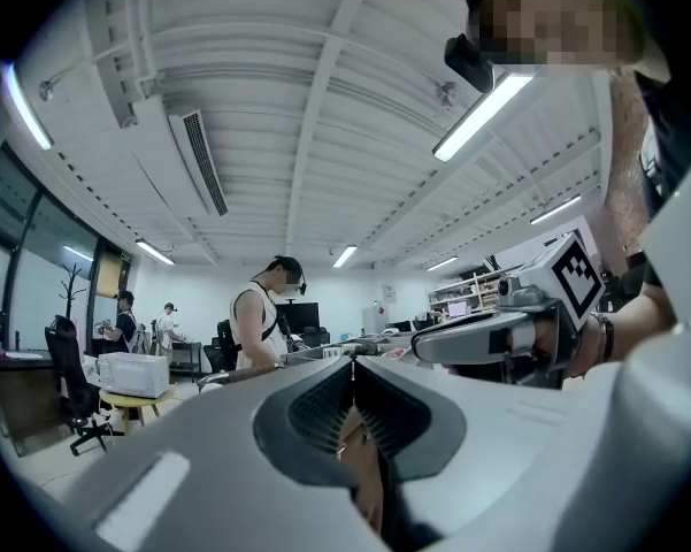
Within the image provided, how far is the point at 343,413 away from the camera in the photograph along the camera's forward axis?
0.087 meters

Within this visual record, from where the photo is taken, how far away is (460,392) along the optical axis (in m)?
0.055

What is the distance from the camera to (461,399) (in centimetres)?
5.1

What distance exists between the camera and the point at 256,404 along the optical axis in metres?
0.053

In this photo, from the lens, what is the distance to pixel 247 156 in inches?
65.01

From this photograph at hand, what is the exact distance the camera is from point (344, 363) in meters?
0.092

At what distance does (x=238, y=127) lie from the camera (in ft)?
4.241

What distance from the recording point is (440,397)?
5.5 centimetres

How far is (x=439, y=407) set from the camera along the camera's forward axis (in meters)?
0.050

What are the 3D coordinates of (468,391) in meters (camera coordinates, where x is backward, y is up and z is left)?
(-0.055, -0.048, -0.051)
